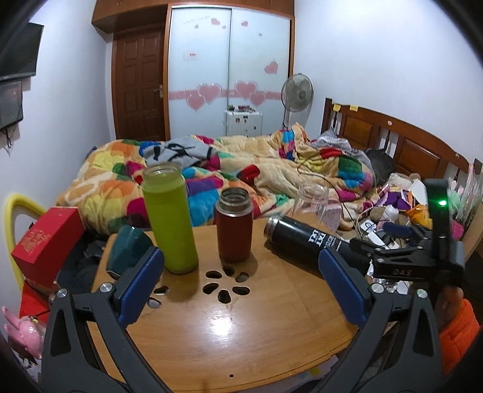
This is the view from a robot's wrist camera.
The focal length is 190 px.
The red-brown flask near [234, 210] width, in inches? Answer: 2.2 in
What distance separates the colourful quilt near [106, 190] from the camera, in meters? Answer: 0.507 m
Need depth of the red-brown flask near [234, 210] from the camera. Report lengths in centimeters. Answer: 27.0 cm
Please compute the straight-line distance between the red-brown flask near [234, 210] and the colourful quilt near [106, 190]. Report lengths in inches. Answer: 20.0 in
